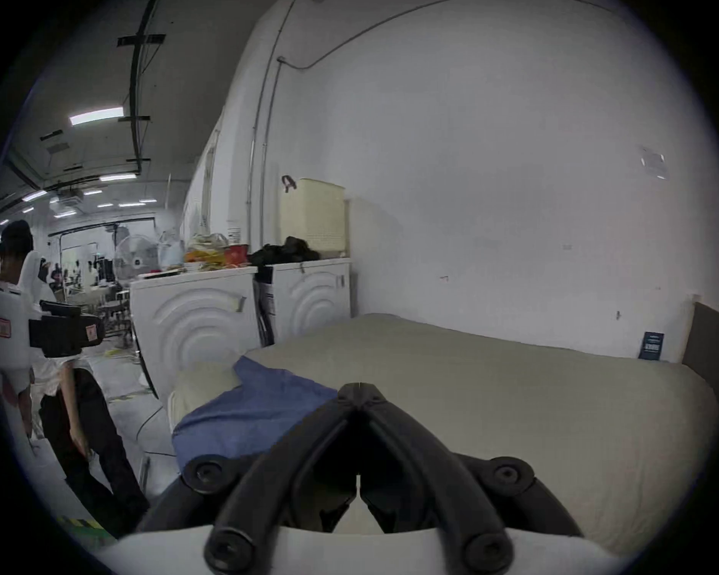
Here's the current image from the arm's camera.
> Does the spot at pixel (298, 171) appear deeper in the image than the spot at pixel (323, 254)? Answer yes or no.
Yes.
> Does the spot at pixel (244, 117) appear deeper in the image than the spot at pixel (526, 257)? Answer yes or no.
Yes.
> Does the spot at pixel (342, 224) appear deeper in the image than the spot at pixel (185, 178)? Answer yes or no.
No.
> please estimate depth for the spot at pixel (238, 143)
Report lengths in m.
1.43 meters.
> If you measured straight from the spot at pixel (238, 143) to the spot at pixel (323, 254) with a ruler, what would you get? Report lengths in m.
1.34 meters.
